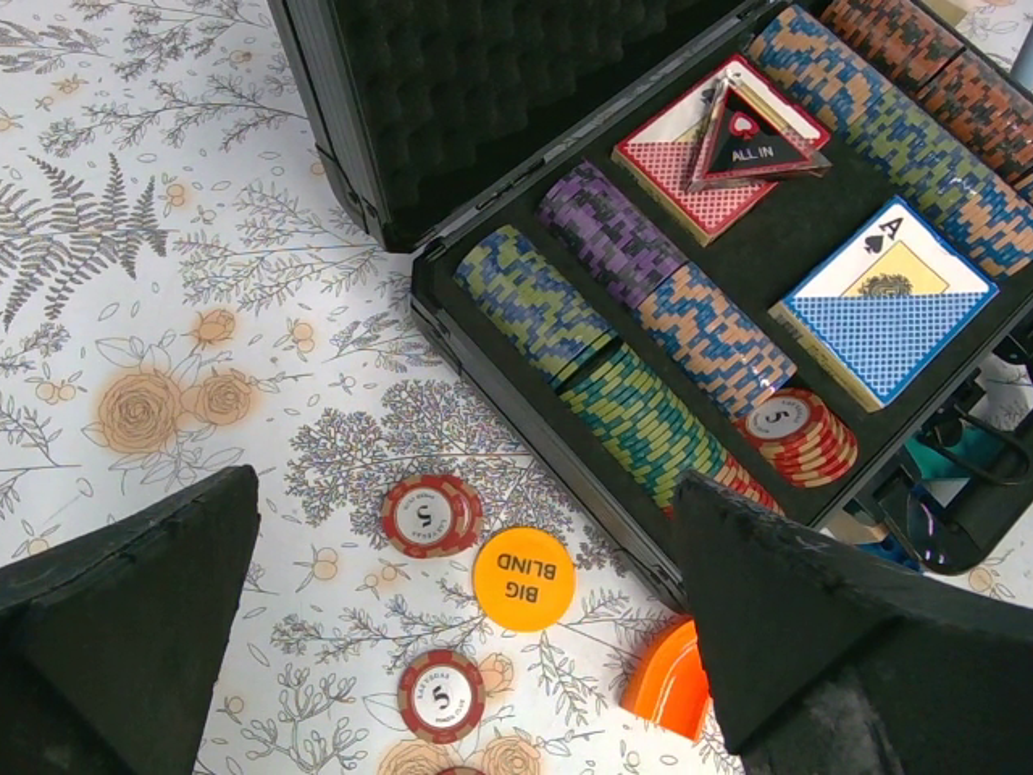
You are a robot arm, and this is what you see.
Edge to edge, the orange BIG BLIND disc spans 1.9 inches.
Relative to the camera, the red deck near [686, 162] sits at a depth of 13.1 inches.
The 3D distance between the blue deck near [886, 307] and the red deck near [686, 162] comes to 4.5 inches.
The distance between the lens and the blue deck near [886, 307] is 12.5 inches.
